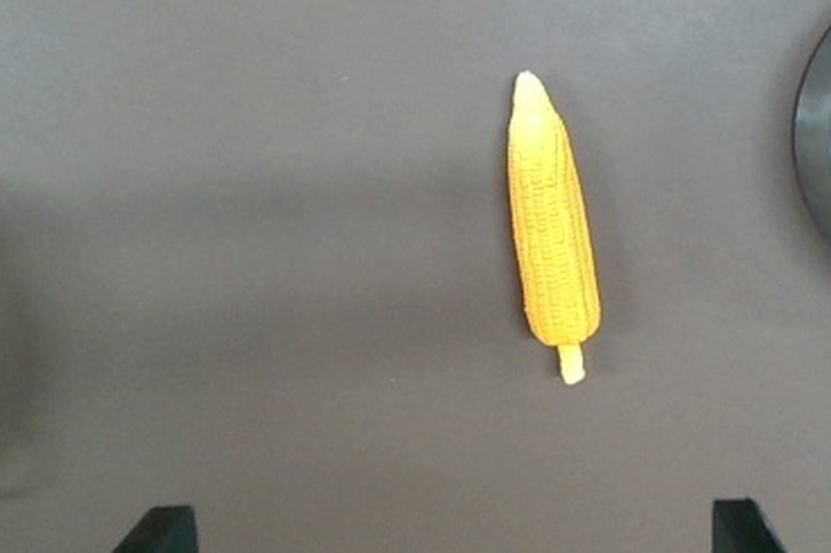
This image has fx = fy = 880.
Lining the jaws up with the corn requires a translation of 3 cm right and 1 cm up.
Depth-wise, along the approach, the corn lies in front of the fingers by 39 cm.
